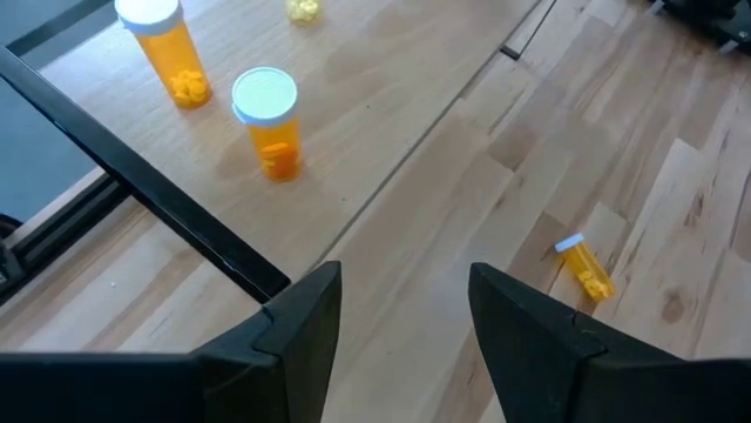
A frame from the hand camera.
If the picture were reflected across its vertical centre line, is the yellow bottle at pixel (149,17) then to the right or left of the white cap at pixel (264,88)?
Right
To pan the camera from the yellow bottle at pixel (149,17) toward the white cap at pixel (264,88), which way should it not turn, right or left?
Left
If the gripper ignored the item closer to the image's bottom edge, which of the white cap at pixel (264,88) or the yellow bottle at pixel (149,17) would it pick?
The yellow bottle
